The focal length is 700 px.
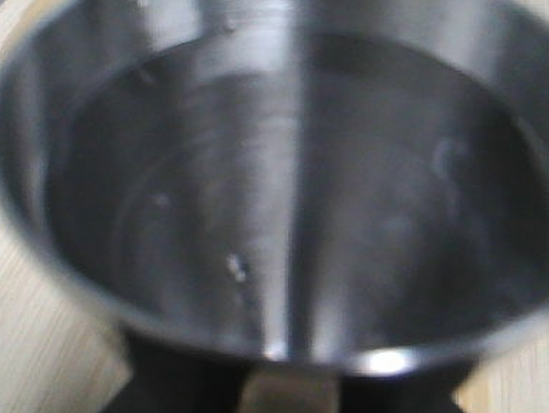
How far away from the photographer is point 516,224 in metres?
0.105

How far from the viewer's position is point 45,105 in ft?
0.307

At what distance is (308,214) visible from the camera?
119 millimetres

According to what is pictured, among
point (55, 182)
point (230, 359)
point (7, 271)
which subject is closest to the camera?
point (230, 359)

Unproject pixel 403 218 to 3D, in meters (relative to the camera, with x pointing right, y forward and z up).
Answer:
(0.021, 0.116, -0.002)

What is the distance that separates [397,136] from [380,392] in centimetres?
5.8

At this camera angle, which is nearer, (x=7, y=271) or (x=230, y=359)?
(x=230, y=359)

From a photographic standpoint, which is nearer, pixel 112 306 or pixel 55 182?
pixel 112 306

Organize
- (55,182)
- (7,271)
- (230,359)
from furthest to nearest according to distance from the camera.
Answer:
(7,271)
(55,182)
(230,359)

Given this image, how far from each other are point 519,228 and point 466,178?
12mm

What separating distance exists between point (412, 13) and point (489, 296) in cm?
4.4

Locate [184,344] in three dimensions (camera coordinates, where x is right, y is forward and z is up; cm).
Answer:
(-0.8, 6.2, -1.2)

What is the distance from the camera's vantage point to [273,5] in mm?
110

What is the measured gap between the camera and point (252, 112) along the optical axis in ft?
0.381

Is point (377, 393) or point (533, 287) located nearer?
point (377, 393)

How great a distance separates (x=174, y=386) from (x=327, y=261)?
52mm

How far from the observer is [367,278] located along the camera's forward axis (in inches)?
4.64

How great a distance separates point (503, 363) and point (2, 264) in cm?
12.6

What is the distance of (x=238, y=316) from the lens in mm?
120

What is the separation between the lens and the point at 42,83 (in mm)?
92

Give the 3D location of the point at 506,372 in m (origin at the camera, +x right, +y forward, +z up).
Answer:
(0.056, 0.175, -0.040)

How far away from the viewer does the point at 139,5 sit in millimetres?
102
